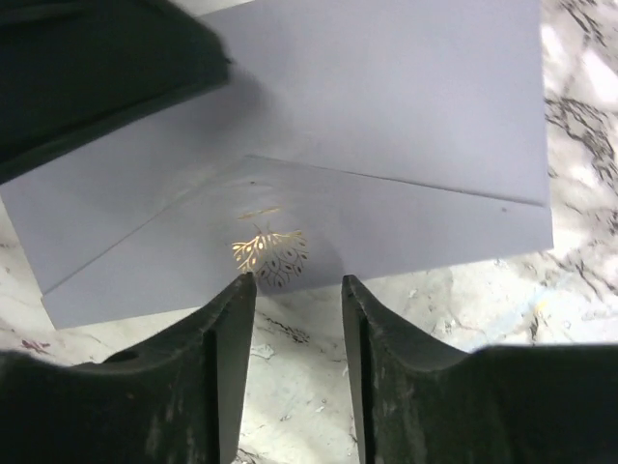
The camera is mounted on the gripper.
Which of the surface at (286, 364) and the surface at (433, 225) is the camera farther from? the surface at (286, 364)
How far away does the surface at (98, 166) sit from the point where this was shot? 0.156m
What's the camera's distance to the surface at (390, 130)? 0.142m
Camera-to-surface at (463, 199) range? 0.146m
